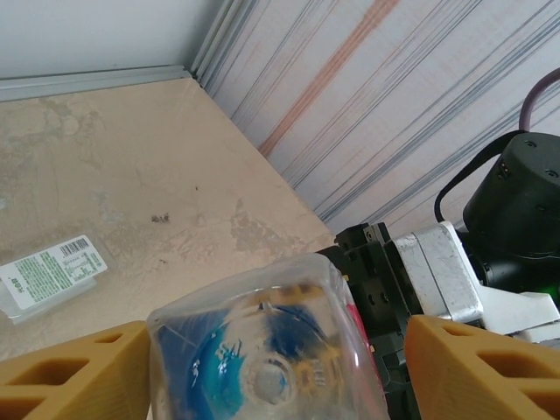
How much farther into the scene does the surface at [45, 82] lie than the surface at [429, 274]?
A. 87.2 centimeters B. 41.5 centimeters

B

Tell me how far into the scene the surface at [136, 125] sits, measured from the camera.
A. 61.2 centimeters B. 32.4 centimeters

A

Tell me which of the surface at [420, 199] and the surface at [551, 273] is more distant from the lens.
A. the surface at [551, 273] B. the surface at [420, 199]

B

is the surface at [360, 143] closer than 100 centimeters to the camera
A. Yes B. No

A

